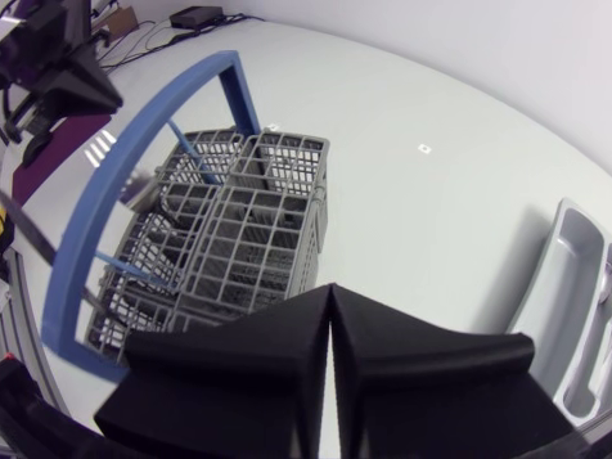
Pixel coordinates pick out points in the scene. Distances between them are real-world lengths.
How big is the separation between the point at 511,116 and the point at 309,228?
49.5 cm

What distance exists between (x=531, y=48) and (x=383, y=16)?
0.338 meters

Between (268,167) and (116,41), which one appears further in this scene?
(116,41)

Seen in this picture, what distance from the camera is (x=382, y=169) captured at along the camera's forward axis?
1.233 ft

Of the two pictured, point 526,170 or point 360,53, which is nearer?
point 526,170

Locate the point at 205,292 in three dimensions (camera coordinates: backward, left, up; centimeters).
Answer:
(-18.3, 6.7, -4.2)

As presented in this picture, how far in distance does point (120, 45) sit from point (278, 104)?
106.4 cm

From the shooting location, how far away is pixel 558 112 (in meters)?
0.381

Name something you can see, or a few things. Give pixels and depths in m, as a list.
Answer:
- basket (230,217): 0.209 m
- organizer (577,275): 0.248 m

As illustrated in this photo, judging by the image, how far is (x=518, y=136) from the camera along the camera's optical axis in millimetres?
397

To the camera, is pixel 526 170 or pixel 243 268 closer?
pixel 243 268

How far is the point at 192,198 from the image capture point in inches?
8.73

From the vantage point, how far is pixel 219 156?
245mm

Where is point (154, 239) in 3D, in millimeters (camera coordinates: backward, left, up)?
(-212, 121, -9)

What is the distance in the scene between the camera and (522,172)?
355 millimetres

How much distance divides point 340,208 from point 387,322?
291 mm

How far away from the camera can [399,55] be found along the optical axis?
22.36 inches

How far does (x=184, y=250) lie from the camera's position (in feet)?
0.663
